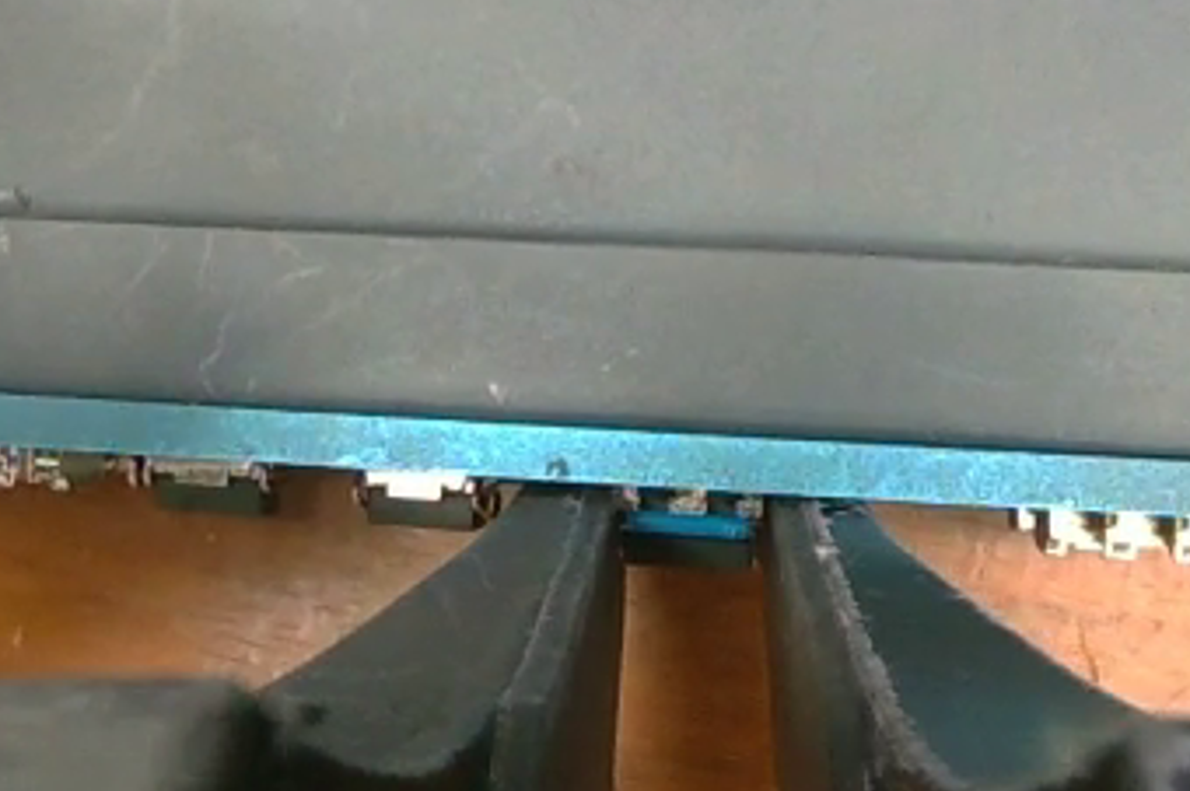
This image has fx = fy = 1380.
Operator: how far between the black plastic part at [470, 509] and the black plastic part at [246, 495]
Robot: 2.4 centimeters.
